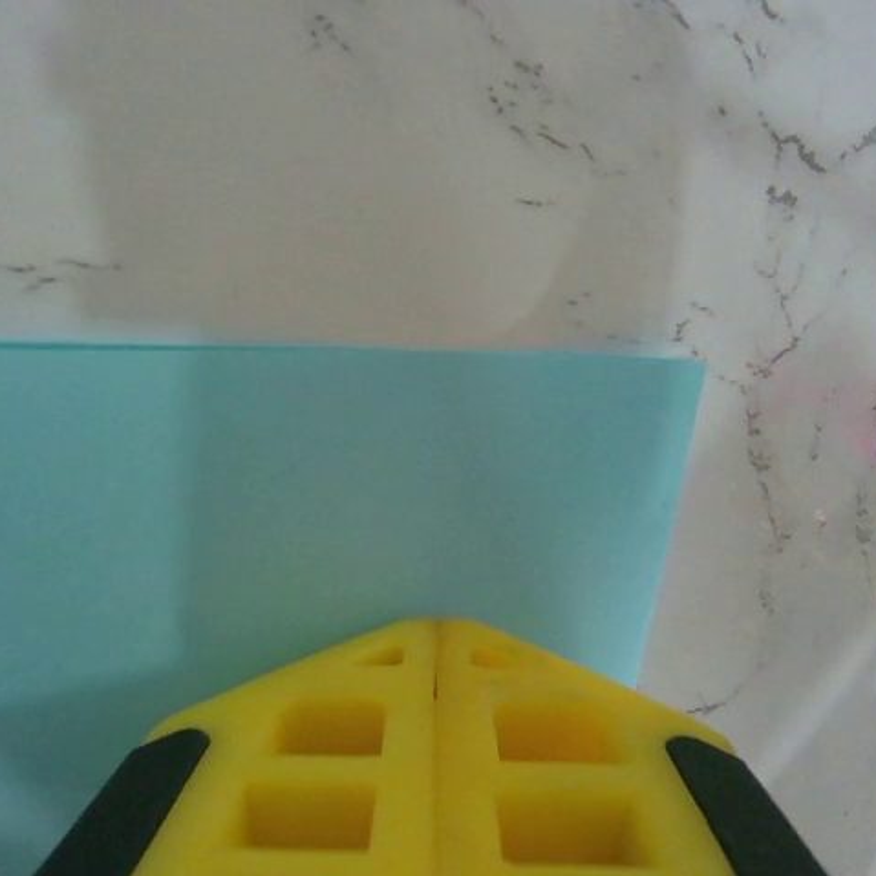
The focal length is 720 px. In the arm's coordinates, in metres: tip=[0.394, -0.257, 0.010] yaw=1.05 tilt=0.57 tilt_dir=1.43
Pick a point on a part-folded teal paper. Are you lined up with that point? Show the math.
Part-folded teal paper: at (99, 534)
Spot straight below the gripper: (436, 658)
Gap right in the image ≈ -0.038 m
Gap up in the image ≈ 0.028 m
Image right, in the arm's axes = (cos(yaw), sin(yaw)) = (cos(1.05), sin(1.05)) = (0.498, 0.867)
Image up, in the arm's axes = (-sin(yaw), cos(yaw)) = (-0.867, 0.498)
Move = gap right × image right + gap up × image up = -0.038 × (0.498, 0.867) + 0.028 × (-0.867, 0.498) = (-0.043, -0.019) m
Target = tip + move = (0.394, -0.257) + (-0.043, -0.019) = (0.351, -0.276) m
Distance to move = √((-0.043)² + (-0.019)²) = 0.047 m
Lined up (within 0.02 m)? 0.047 ≥ 0.02, so no
